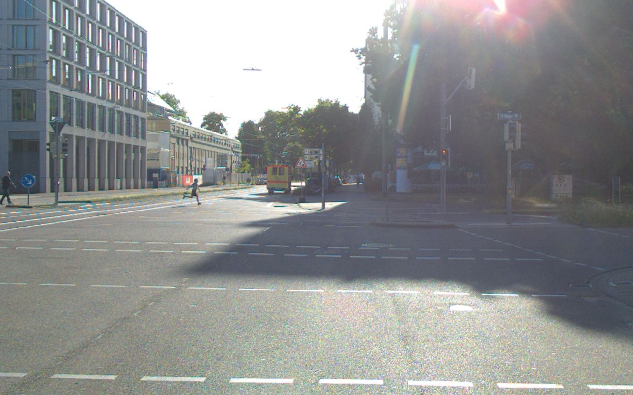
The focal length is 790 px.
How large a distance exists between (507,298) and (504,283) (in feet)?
4.61

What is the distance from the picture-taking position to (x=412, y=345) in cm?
771

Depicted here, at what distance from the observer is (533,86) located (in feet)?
137

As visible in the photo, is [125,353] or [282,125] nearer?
[125,353]

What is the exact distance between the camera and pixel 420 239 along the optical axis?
2036 centimetres

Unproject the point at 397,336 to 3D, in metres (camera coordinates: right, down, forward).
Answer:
(0.83, 1.35, 8.06)

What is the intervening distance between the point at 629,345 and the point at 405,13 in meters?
44.8

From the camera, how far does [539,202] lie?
148 feet

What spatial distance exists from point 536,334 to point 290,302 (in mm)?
3377

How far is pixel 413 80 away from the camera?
4994cm

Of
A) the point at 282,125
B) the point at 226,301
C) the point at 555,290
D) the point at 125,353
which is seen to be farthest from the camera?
the point at 282,125

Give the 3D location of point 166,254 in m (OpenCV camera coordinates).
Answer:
(-2.94, 1.07, 15.98)

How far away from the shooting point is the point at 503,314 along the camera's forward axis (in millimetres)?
9516

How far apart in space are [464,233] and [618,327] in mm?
13291

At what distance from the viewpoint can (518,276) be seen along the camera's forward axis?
13193mm

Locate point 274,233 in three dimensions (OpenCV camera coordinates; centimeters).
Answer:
(-113, 93, 2188)

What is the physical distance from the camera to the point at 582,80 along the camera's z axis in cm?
4076

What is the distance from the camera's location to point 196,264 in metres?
14.4

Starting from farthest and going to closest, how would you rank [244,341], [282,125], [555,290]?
[282,125] → [555,290] → [244,341]

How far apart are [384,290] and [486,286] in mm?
1675

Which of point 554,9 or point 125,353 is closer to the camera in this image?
point 125,353

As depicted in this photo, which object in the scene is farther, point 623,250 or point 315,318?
point 623,250

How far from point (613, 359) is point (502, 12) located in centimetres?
4025
